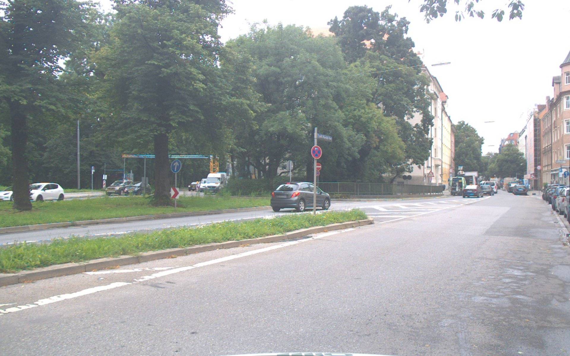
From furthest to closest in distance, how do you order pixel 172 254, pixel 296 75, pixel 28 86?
pixel 296 75
pixel 28 86
pixel 172 254

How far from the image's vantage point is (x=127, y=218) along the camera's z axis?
19380 millimetres

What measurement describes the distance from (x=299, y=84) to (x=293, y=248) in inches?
1215

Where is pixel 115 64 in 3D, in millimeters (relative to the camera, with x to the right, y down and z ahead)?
(-9524, -5783, 26211)

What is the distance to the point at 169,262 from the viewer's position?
28.4ft

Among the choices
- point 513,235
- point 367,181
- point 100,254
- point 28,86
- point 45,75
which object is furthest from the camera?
point 367,181

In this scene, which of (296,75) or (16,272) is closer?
(16,272)

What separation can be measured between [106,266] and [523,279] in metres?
6.80

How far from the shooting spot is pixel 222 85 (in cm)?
2385

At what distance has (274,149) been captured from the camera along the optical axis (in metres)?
42.9

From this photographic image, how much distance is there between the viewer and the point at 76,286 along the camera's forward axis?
6.67 metres

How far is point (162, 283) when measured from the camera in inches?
275

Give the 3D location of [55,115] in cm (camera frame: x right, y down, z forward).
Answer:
(-1133, -274, 2325)

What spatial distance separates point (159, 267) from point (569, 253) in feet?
29.6

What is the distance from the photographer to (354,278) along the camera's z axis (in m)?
7.58

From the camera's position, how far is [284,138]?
43095 mm

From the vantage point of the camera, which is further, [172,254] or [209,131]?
[209,131]

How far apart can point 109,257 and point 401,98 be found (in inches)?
1978

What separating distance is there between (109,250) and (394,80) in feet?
167

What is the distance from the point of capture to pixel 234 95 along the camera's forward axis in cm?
2443

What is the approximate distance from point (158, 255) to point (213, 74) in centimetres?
1608

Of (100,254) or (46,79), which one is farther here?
(46,79)

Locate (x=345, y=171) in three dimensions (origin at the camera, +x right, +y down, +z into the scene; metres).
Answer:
(5.89, -0.36, 50.75)
